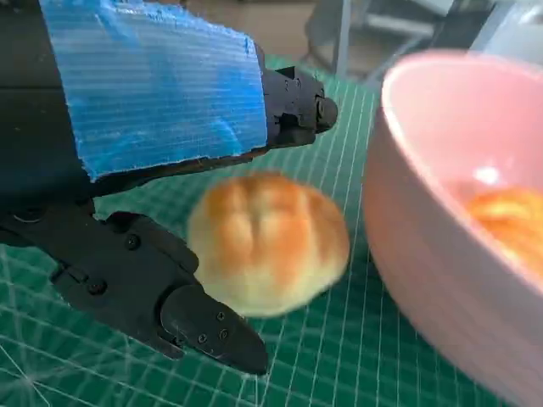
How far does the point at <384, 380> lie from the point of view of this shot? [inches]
5.8 in
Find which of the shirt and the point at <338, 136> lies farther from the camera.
I can't spot any shirt.
